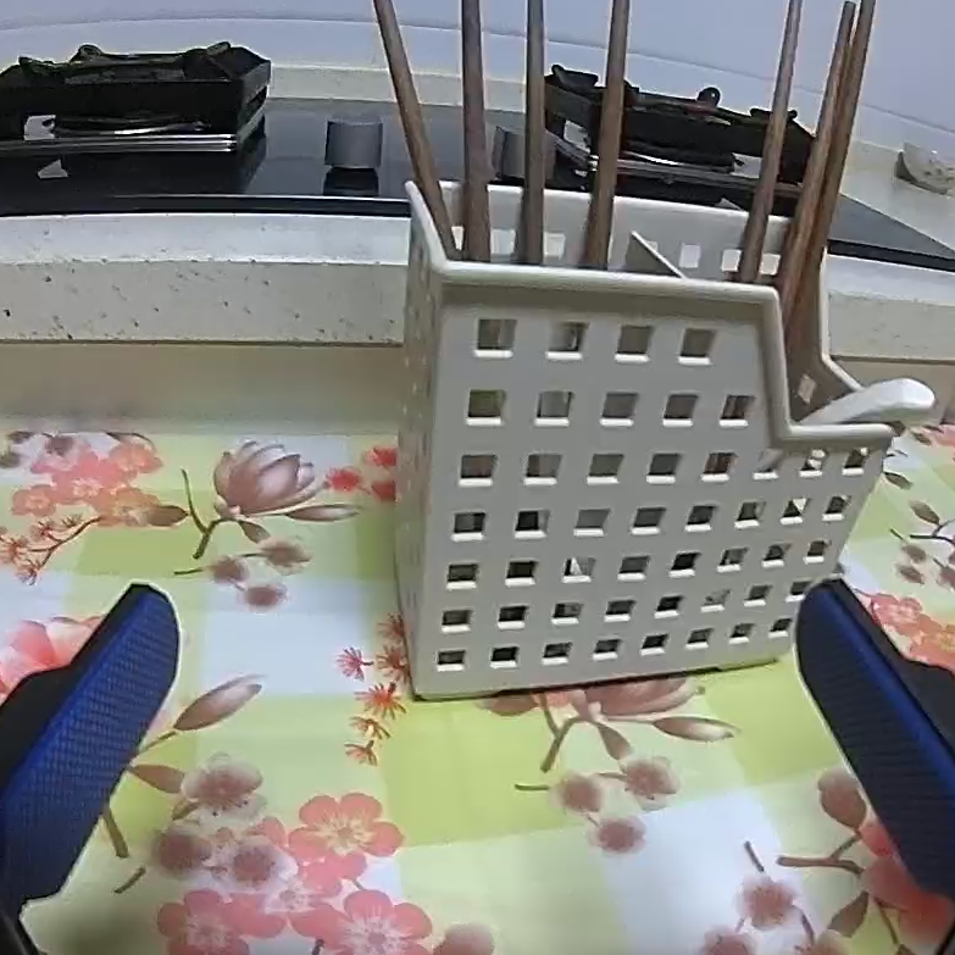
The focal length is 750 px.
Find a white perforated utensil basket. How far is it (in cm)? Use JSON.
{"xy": [615, 500], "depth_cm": 19.9}
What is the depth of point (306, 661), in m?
0.24
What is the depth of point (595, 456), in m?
0.19
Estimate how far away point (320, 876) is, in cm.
16.8
